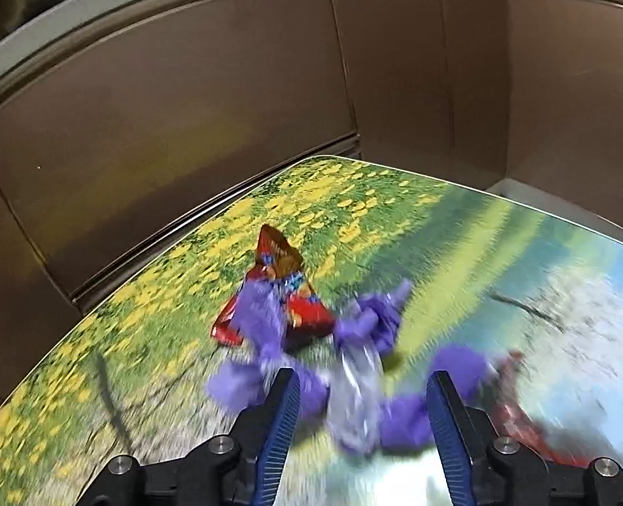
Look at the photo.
<question>How far into the scene is the red packet at (293, 294), counting from the camera, in millimeters? No need to be exact. Number only.</question>
<answer>240</answer>
<question>Given the cabinet fronts at (186, 102) and the spot at pixel (200, 324), return the one farther from the camera.</question>
<answer>cabinet fronts at (186, 102)</answer>
<question>Give me the difference in range between the spot at pixel (576, 178) and the spot at pixel (493, 377), the first being farther. Use millimeters. No need to be exact. Number only.</question>
<answer>630</answer>
<question>What's the camera depth reading for the spot at pixel (155, 209), in millimeters? No need to be exact. Number only.</question>
<answer>479</answer>
